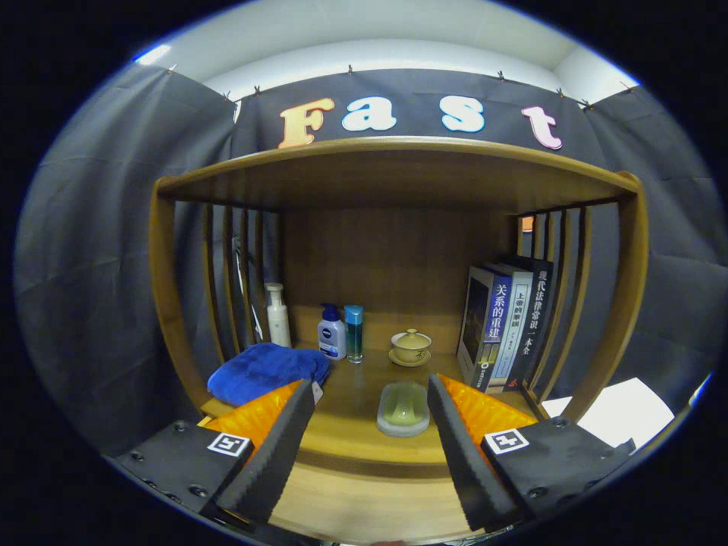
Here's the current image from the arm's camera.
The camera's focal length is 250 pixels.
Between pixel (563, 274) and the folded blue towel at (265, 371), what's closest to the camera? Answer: pixel (563, 274)
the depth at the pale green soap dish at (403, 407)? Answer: ~29.0 cm
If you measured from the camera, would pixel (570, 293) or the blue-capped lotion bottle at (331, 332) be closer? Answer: pixel (570, 293)
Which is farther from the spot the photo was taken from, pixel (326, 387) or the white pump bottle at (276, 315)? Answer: the white pump bottle at (276, 315)
